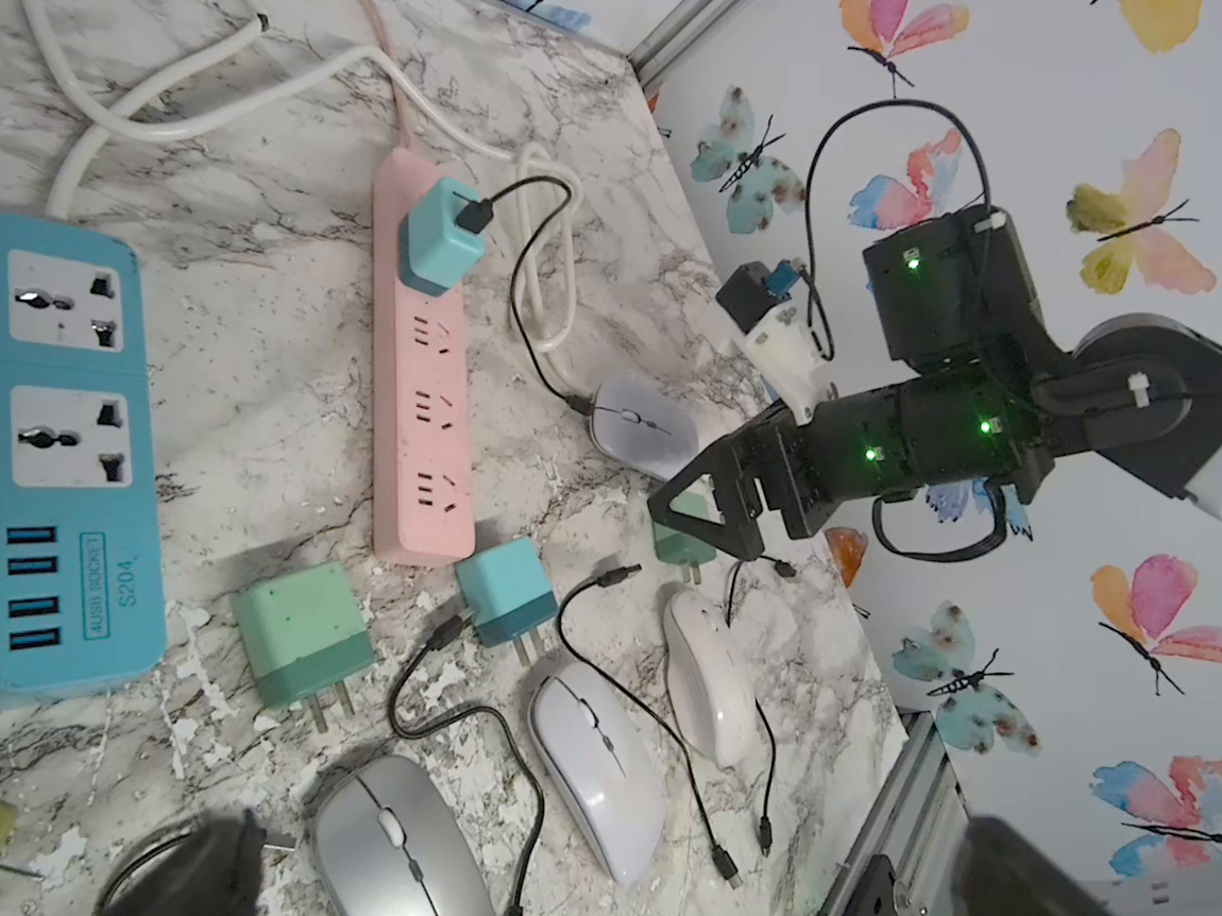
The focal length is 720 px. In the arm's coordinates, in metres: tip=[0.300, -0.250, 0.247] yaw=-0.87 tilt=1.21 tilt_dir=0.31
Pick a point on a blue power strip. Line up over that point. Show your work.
Blue power strip: pixel (58, 366)
Where the gripper would land: (86, 900)
Gap right in the image ≈ -0.069 m
Gap up in the image ≈ 0.148 m
Image right, in the arm's axes = (cos(yaw), sin(yaw)) = (cos(-0.87), sin(-0.87)) = (0.645, -0.764)
Image up, in the arm's axes = (-sin(yaw), cos(yaw)) = (0.764, 0.645)
Move = gap right × image right + gap up × image up = -0.069 × (0.645, -0.764) + 0.148 × (0.764, 0.645) = (0.069, 0.148) m
Target = tip + move = (0.300, -0.250) + (0.069, 0.148) = (0.369, -0.102) m
Length of the move = √(0.069² + 0.148²) = 0.163 m
Lined up before moving (within 0.02 m)? 0.163 ≥ 0.02, so no
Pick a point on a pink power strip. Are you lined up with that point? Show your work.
Pink power strip: pixel (424, 409)
Where the gripper would land: (86, 900)
Gap right in the image ≈ 0.076 m
Gap up in the image ≈ 0.203 m
Image right, in the arm's axes = (cos(yaw), sin(yaw)) = (cos(-0.87), sin(-0.87)) = (0.645, -0.764)
Image up, in the arm's axes = (-sin(yaw), cos(yaw)) = (0.764, 0.645)
Move = gap right × image right + gap up × image up = 0.076 × (0.645, -0.764) + 0.203 × (0.764, 0.645) = (0.204, 0.073) m
Target = tip + move = (0.300, -0.250) + (0.204, 0.073) = (0.504, -0.177) m
Length of the move = √(0.204² + 0.073²) = 0.217 m
Lined up (within 0.02 m)? 0.217 ≥ 0.02, so no
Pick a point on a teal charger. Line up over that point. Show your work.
Teal charger: pixel (439, 248)
Where the gripper would land: (86, 900)
Gap right in the image ≈ 0.049 m
Gap up in the image ≈ 0.265 m
Image right, in the arm's axes = (cos(yaw), sin(yaw)) = (cos(-0.87), sin(-0.87)) = (0.645, -0.764)
Image up, in the arm's axes = (-sin(yaw), cos(yaw)) = (0.764, 0.645)
Move = gap right × image right + gap up × image up = 0.049 × (0.645, -0.764) + 0.265 × (0.764, 0.645) = (0.234, 0.133) m
Target = tip + move = (0.300, -0.250) + (0.234, 0.133) = (0.534, -0.117) m
Length of the move = √(0.234² + 0.133²) = 0.269 m
Lined up before moving (within 0.02 m)? 0.269 ≥ 0.02, so no
